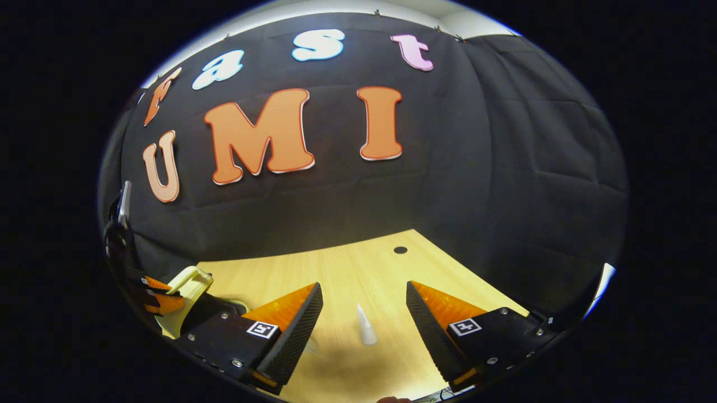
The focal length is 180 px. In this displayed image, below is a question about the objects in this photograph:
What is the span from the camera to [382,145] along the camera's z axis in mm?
607

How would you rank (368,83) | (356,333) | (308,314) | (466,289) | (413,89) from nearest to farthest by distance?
1. (308,314)
2. (356,333)
3. (466,289)
4. (368,83)
5. (413,89)

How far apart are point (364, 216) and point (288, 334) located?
0.651 meters

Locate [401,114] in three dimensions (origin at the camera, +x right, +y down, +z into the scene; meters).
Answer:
(0.155, -0.384, 0.574)

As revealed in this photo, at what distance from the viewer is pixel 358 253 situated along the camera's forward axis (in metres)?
0.686

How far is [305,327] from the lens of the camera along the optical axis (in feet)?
0.297

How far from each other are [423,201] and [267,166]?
0.643 metres

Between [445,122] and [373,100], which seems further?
[445,122]

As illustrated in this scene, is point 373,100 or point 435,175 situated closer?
point 373,100

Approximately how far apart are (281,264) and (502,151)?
3.456ft

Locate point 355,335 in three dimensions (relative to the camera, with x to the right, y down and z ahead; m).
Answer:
(-0.008, 0.344, 0.324)

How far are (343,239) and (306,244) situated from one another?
0.496ft

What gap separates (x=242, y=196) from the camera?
531mm

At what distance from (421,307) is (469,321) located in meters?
0.041

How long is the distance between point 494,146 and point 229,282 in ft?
4.071

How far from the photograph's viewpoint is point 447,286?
0.439m

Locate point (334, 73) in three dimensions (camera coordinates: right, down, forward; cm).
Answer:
(-8.1, -50.3, 44.3)

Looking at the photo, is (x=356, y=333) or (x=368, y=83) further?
(x=368, y=83)

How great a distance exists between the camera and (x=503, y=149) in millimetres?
546

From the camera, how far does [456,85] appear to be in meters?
0.542

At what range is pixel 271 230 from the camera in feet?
2.048

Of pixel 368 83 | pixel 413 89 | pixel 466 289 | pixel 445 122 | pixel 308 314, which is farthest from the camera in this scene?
pixel 445 122

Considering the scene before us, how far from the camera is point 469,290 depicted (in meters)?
0.397
